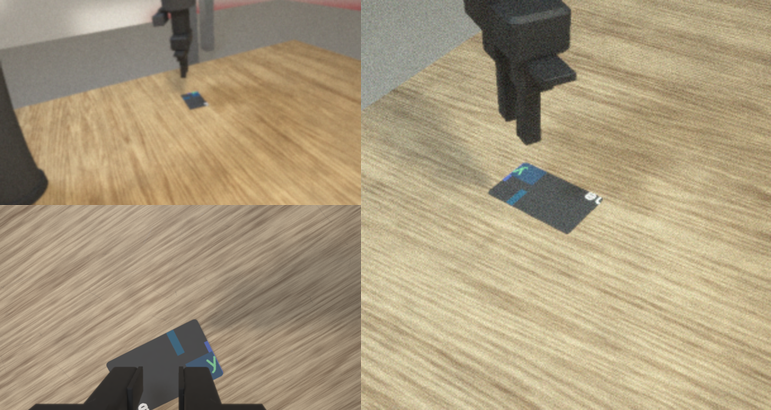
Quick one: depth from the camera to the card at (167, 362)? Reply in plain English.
About 20.8 cm from the camera.
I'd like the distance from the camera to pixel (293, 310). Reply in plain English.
It's roughly 20.5 cm from the lens.
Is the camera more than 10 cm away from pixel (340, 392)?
Yes
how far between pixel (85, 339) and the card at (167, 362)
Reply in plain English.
Roughly 7.1 cm in a straight line.
